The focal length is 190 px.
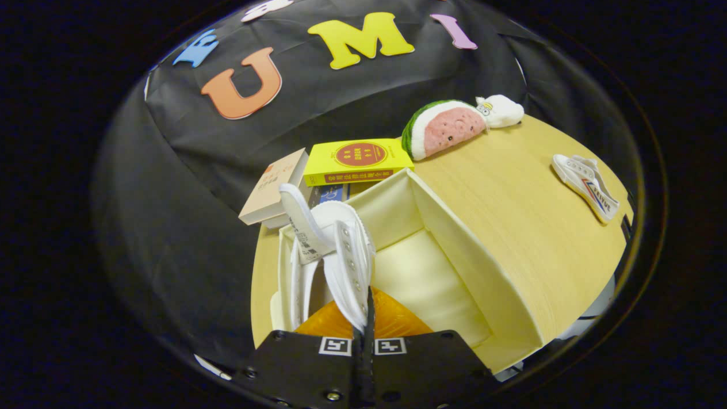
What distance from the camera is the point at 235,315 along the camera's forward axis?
468mm

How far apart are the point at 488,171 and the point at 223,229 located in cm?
96.6

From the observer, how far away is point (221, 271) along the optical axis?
1.732ft

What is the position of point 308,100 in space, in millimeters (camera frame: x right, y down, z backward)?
(-205, -437, -558)

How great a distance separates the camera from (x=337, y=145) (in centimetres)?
50.1

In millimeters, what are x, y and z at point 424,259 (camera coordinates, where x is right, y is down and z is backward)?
(99, 103, -280)

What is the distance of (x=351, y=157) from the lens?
452mm

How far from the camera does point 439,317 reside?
0.204m

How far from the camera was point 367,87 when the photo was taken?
22.25 inches

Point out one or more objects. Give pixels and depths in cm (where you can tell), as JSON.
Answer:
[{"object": "small white plush", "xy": [501, 110], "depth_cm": 39.4}, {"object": "wooden table", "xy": [513, 187], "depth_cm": 30.7}, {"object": "watermelon-slice plush", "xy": [444, 128], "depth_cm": 41.3}, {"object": "yellow book", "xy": [357, 161], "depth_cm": 44.1}, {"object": "beige book", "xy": [272, 192], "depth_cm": 42.3}, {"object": "white canvas shoe", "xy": [333, 251]}]

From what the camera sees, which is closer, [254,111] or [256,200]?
[256,200]

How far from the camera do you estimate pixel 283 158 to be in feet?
1.902

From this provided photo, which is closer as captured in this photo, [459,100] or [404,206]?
[404,206]

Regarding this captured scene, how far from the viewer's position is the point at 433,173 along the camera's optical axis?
435 mm

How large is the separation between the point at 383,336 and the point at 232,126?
32.30 inches

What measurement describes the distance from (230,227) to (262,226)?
29.2 centimetres

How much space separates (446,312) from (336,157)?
17.61 inches

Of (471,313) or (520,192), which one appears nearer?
(471,313)
